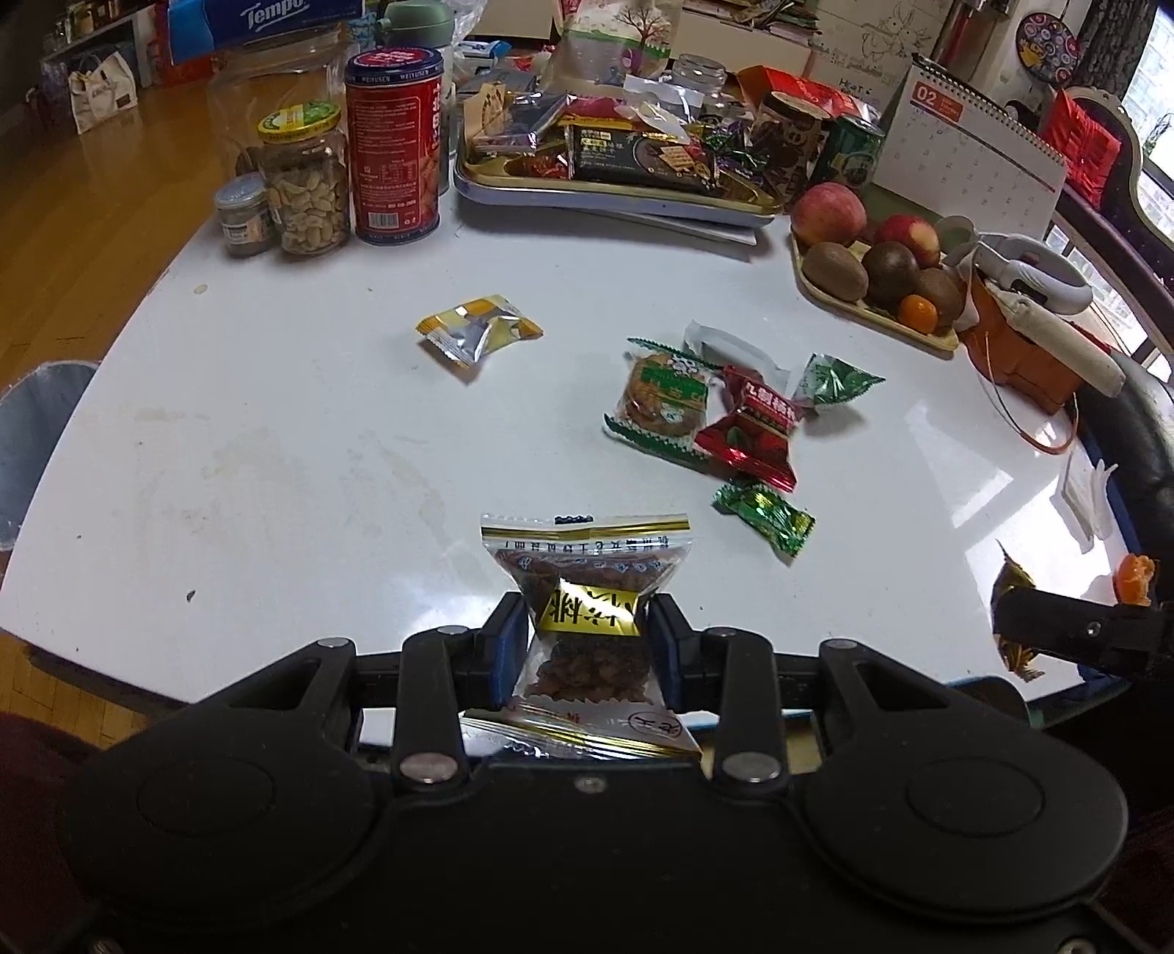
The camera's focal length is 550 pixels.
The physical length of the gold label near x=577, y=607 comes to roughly 2.2 cm.
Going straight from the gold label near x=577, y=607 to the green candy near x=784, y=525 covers 19.8 cm.
